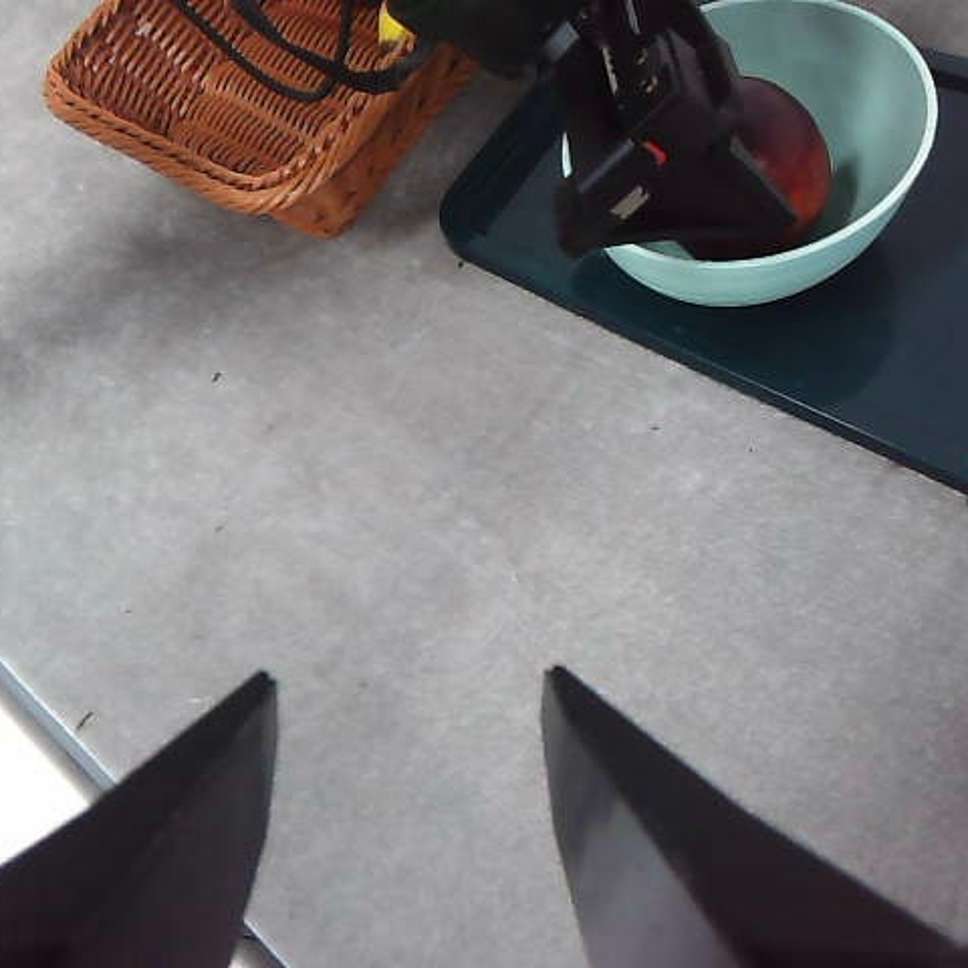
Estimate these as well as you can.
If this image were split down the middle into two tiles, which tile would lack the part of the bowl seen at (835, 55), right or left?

Left

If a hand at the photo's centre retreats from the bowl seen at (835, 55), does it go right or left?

Left

